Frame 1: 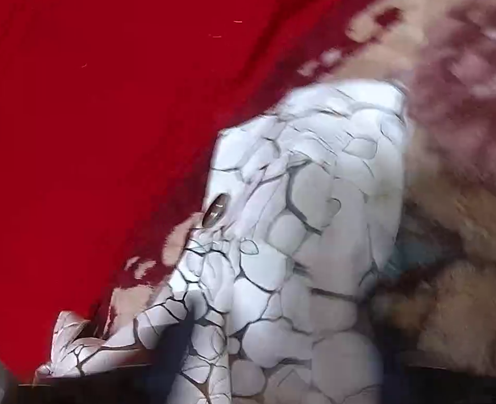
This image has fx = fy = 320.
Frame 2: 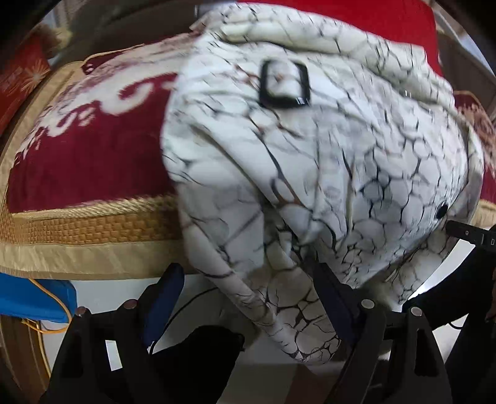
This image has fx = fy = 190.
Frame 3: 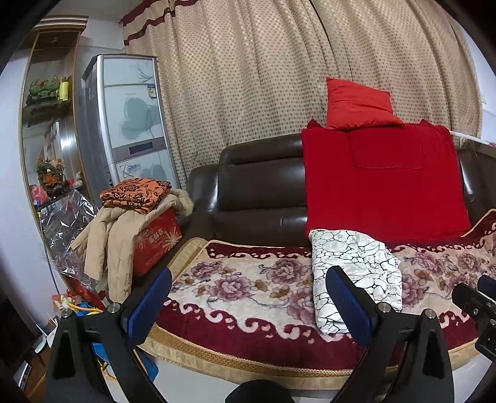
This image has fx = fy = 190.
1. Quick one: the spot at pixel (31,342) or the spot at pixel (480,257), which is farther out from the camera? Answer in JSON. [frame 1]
{"answer": "spot at pixel (31,342)"}
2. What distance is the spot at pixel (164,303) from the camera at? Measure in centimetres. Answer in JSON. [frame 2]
{"answer_cm": 8.0}
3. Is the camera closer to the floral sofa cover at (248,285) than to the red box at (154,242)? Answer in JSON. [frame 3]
{"answer": true}
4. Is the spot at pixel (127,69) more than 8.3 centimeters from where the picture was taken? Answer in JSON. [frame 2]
{"answer": true}
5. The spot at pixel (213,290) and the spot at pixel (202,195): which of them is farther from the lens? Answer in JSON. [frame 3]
{"answer": "spot at pixel (202,195)"}
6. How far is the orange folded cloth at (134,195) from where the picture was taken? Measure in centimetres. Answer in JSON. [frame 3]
{"answer_cm": 61.6}
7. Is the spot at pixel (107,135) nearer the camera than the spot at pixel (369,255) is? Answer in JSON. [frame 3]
{"answer": false}
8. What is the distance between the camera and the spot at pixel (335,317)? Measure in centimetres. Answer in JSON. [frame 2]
{"answer_cm": 7.7}
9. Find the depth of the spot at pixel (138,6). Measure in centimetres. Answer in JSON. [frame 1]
{"answer_cm": 20.9}
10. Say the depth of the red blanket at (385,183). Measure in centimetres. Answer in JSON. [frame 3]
{"answer_cm": 65.4}
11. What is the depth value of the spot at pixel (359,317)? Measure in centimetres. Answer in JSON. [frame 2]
{"answer_cm": 6.3}
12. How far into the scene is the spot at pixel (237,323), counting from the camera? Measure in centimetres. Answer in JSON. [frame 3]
{"answer_cm": 44.3}
